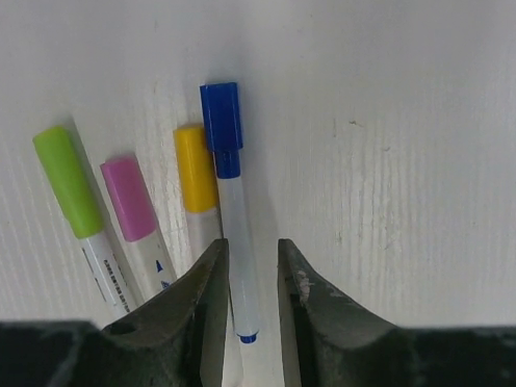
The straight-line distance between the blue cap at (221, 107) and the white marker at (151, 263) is 0.07 m.
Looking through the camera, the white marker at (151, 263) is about 0.16 m away.
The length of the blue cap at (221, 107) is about 0.03 m.
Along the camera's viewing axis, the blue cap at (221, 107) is 0.14 m out.
